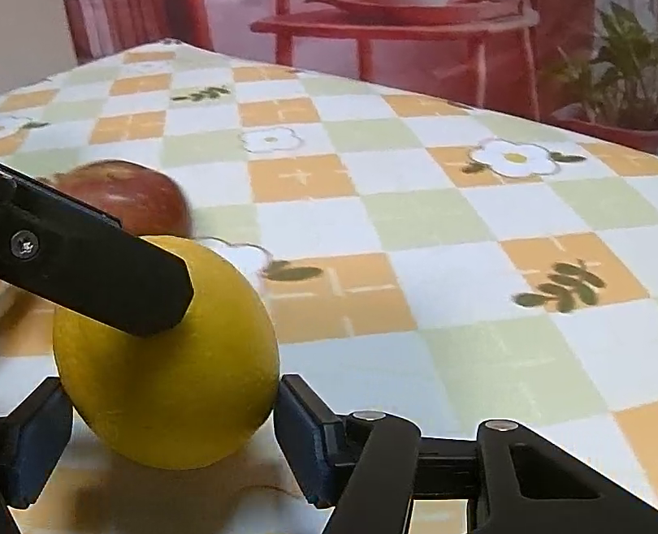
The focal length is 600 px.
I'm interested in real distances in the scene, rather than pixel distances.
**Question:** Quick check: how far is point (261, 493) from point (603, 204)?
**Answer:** 23.8 cm

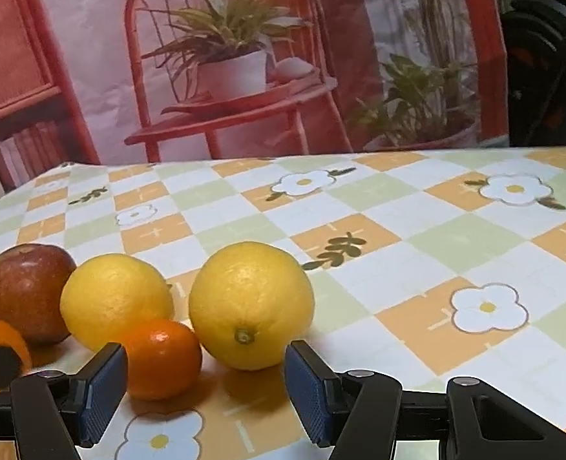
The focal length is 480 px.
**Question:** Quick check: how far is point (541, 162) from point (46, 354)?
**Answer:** 38.8 cm

